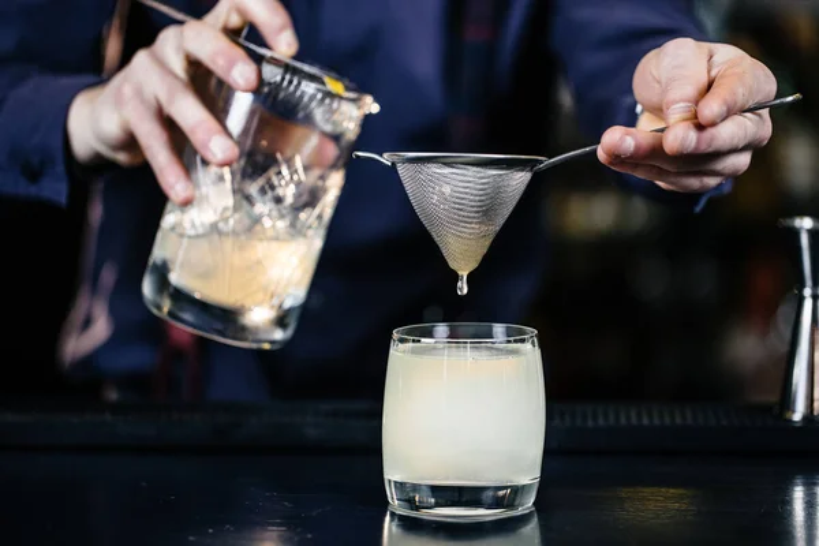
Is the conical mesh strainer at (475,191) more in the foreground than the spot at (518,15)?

Yep.

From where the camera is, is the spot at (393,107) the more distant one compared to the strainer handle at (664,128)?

Yep.

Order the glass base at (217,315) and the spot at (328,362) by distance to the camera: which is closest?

glass base at (217,315)

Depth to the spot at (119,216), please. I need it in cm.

128.5

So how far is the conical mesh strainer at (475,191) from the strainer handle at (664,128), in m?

0.093

